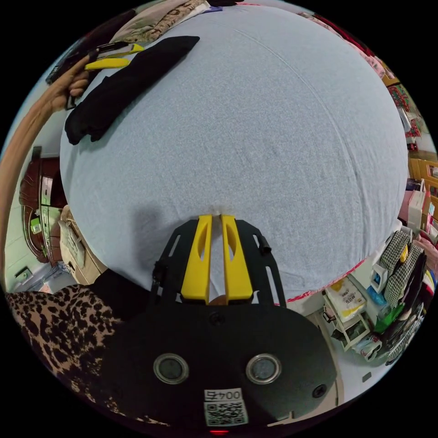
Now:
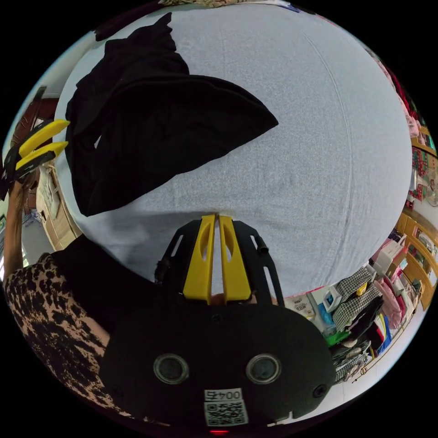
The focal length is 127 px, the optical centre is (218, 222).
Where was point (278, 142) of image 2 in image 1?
[247, 124]
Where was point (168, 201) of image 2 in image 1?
[171, 211]
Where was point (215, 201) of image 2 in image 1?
[210, 197]
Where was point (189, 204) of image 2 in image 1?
[188, 209]
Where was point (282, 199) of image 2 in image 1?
[273, 173]
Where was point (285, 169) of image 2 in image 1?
[264, 144]
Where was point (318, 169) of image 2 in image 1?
[298, 132]
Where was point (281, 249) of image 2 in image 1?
[297, 229]
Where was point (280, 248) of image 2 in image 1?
[296, 228]
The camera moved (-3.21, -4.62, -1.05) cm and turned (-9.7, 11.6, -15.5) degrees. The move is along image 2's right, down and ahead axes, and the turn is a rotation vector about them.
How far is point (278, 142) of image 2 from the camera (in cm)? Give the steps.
In image 1: (247, 124)
Lens distortion: too large to triangulate
Depth ≈ 15.3 cm
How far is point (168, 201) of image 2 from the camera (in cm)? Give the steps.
In image 1: (171, 211)
Lens distortion: small
With the camera's turn undone = (171, 211) rotated by (9.7, -11.6, 15.5) degrees = (145, 169)
Shift in y = 169 − 201 = -32 px
Pixels from centre = 169 − 222 = -53 px
Depth = (focal length × move down − pixels from centre × move ahead) ÷ shift = (127 × (-4.62) − (-53) × (-1.05)) ÷ (-32) = (-586.74 − 55.65) ÷ (-32) = -642.39 ÷ (-32) = 20.1 cm
